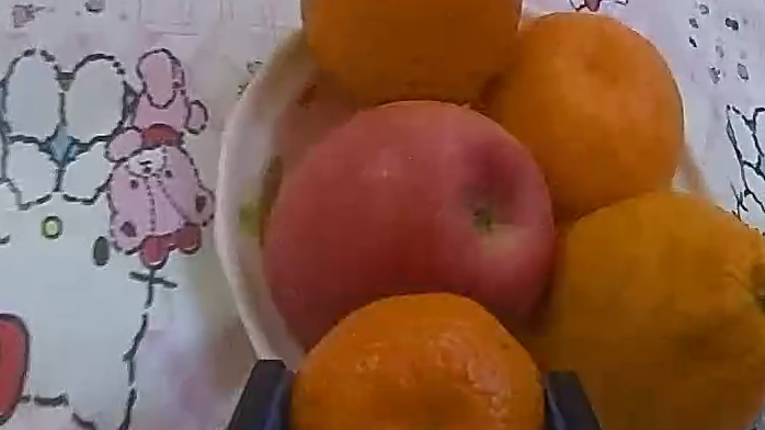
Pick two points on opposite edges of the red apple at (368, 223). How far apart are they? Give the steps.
True size ≈ 8.2 cm
Opposite edges: (263, 232), (552, 209)
Size in the image = √((552 − 263)² + (232 − 209)²) = 290 px
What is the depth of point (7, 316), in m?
0.173
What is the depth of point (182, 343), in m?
0.191
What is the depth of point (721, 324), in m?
0.150
